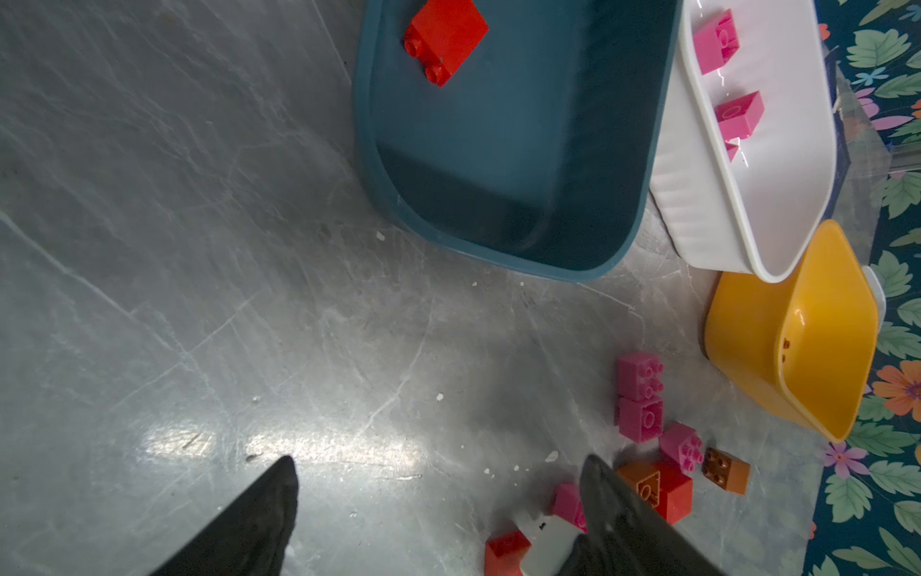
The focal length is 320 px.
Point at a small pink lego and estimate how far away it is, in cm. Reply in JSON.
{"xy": [740, 113], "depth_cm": 28.5}
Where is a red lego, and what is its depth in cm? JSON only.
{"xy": [446, 30], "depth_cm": 17.4}
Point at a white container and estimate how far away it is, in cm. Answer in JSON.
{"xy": [717, 222], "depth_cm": 24.9}
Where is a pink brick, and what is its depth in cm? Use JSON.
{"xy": [641, 366], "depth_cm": 27.1}
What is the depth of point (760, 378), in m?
0.300
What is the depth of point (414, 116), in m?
0.185
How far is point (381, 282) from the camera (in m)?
0.188
